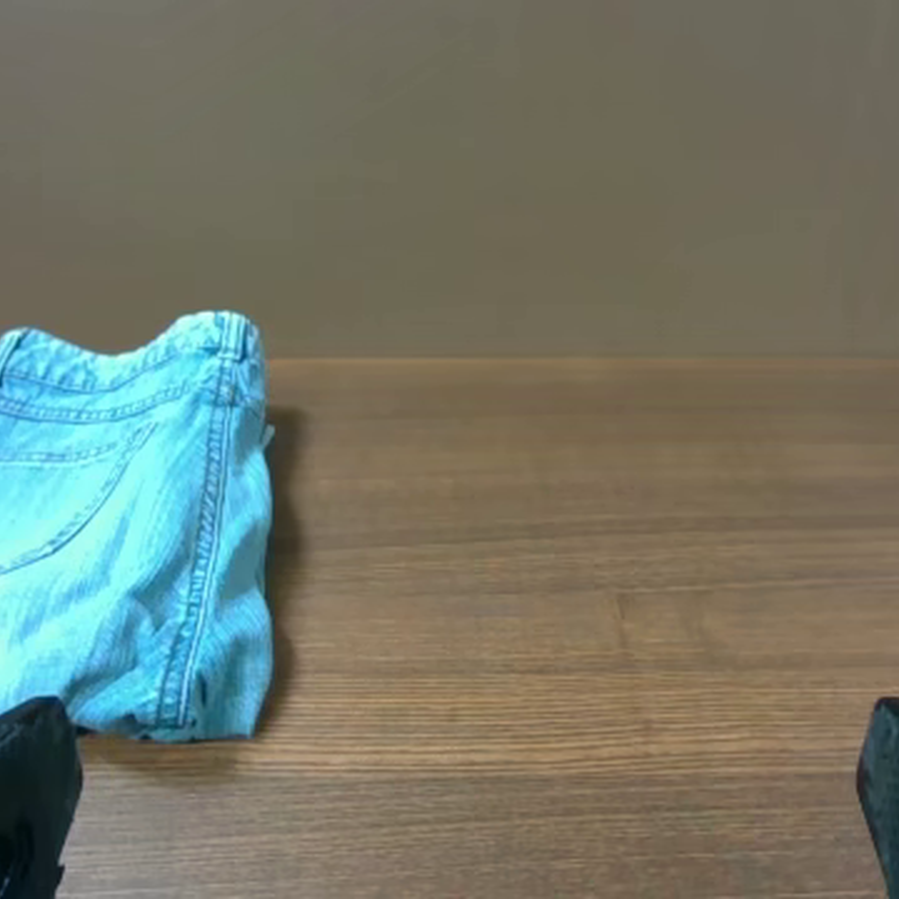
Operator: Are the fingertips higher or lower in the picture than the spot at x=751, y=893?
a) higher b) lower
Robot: a
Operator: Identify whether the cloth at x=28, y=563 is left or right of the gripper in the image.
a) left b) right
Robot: a
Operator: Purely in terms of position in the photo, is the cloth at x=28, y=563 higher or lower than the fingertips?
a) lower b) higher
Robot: b
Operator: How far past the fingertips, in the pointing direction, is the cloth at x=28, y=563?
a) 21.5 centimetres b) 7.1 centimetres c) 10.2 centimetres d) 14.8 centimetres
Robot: a
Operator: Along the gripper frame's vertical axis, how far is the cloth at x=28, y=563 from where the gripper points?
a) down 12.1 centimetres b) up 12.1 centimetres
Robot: a
